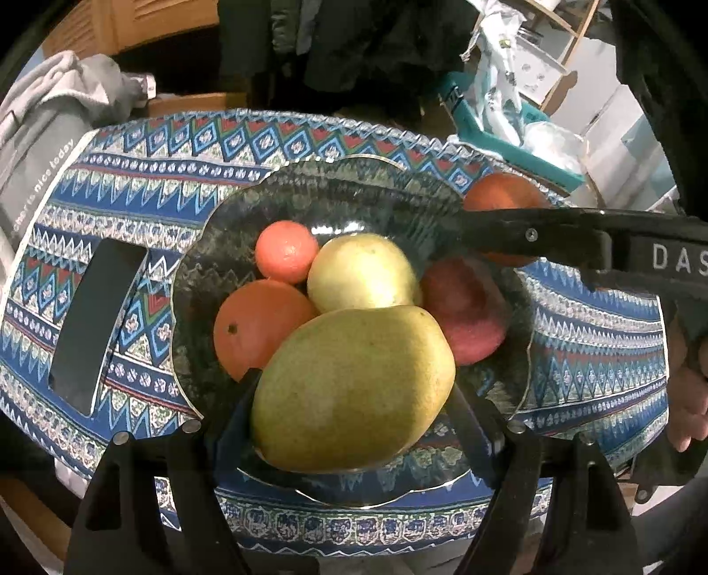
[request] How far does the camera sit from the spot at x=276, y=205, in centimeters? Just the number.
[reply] 19.9
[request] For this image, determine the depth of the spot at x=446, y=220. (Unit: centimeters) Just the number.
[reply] 20.5
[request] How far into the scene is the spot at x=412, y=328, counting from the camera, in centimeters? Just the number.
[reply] 8.9
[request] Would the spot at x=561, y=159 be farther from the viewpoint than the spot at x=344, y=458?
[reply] Yes.
